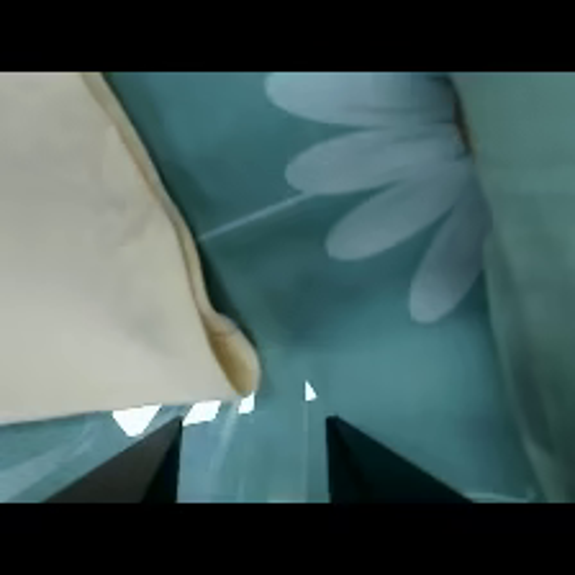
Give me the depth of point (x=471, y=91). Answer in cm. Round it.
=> 13
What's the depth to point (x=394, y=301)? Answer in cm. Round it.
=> 17
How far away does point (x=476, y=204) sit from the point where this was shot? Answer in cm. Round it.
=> 15
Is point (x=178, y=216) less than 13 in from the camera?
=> yes
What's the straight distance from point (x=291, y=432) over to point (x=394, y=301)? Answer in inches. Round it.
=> 3
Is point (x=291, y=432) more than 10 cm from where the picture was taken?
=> yes
